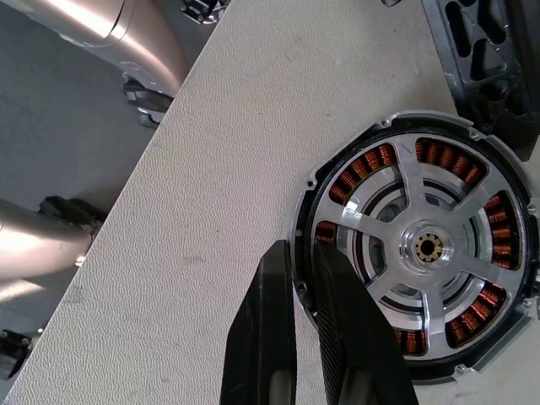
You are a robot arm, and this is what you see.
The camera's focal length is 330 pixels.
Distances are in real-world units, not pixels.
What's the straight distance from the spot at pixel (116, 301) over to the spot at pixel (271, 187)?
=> The spot at pixel (116, 301) and the spot at pixel (271, 187) are 0.07 metres apart.
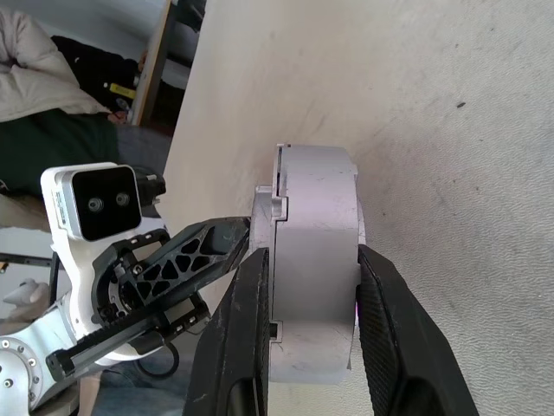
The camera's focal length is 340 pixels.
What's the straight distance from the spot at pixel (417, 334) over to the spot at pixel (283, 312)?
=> The spot at pixel (417, 334) and the spot at pixel (283, 312) are 0.04 metres apart.
